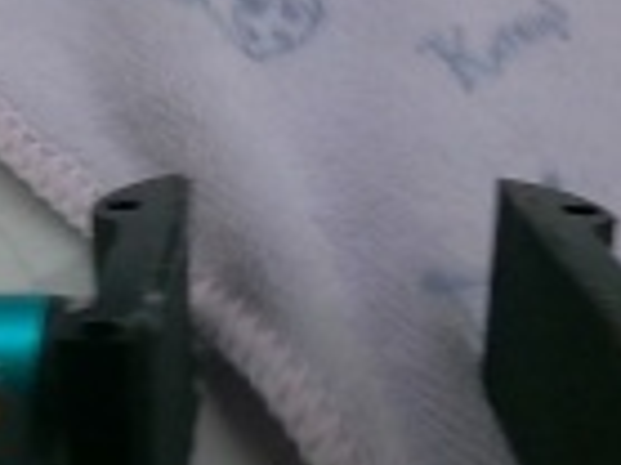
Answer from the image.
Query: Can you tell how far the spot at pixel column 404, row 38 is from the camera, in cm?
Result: 12.8 centimetres
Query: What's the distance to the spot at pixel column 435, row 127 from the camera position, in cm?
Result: 11.8 centimetres
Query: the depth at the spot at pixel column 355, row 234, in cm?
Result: 10.3 centimetres
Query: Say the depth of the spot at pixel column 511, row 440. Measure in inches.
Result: 3.6 inches
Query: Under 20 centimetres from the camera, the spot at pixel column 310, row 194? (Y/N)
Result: Y
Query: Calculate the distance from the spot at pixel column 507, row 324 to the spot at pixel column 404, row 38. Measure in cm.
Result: 5.0 centimetres
